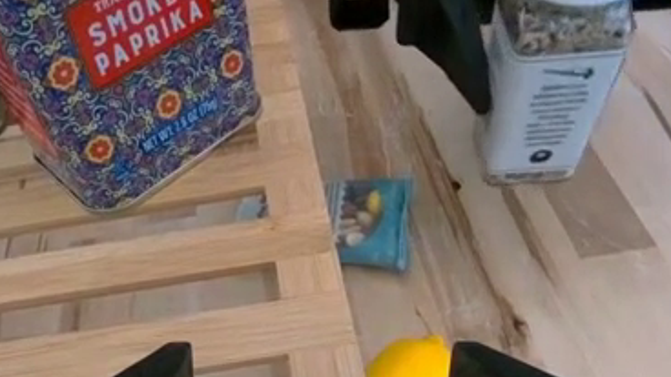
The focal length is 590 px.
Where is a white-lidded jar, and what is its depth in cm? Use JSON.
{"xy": [564, 17], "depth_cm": 21.6}
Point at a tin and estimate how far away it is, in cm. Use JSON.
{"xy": [104, 22], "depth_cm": 13.4}
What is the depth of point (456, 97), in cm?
43.3
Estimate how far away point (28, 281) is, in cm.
15.9
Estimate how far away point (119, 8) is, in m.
0.14
